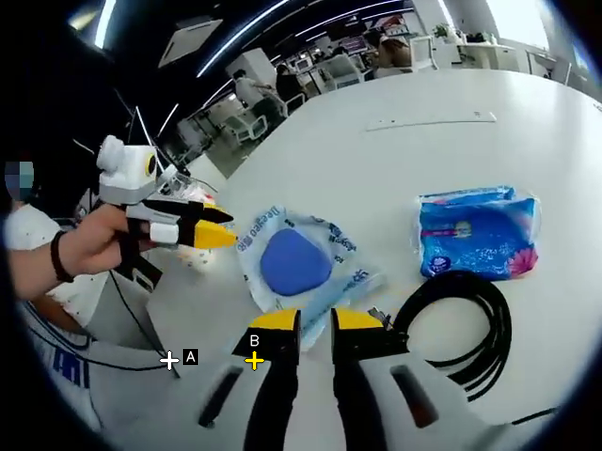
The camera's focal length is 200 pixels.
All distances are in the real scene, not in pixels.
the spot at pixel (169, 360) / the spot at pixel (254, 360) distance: 33.4 cm
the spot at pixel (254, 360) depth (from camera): 5.1 cm
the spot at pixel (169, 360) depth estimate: 20.8 cm
